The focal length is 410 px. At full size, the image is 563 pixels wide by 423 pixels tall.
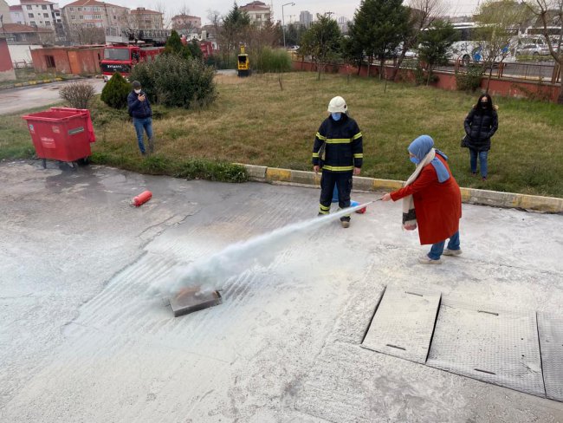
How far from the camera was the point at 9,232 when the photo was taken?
5.89 meters

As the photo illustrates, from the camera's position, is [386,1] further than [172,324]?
Yes

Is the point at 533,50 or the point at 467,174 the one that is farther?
the point at 533,50

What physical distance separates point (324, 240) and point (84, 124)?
6.12 m

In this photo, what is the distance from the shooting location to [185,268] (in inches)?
187

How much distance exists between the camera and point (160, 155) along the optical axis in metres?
8.83

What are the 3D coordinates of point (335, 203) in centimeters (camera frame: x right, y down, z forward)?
(86, -13, 648)

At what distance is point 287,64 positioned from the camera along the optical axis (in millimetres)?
29734

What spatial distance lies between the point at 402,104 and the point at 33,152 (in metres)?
11.9

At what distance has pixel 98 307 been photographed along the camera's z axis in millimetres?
4207

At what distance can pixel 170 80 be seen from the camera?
14.6 m

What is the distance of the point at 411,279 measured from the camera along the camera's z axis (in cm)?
456

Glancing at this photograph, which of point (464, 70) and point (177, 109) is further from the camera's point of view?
point (464, 70)

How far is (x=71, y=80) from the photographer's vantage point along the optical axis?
28.4 m

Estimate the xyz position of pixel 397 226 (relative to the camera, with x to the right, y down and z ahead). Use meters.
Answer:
(1.67, 0.22, 5.86)

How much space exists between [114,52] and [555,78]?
65.0 ft

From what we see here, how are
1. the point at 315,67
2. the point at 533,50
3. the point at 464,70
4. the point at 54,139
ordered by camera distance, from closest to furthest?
the point at 54,139 → the point at 464,70 → the point at 533,50 → the point at 315,67

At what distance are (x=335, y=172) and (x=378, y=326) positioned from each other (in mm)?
2359

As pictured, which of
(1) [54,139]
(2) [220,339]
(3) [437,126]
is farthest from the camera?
(3) [437,126]

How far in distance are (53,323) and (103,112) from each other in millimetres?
10986

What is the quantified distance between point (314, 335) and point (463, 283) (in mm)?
1851

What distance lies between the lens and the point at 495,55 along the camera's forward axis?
17328mm

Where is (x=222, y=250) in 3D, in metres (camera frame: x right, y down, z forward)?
(-0.77, 0.50, 5.31)
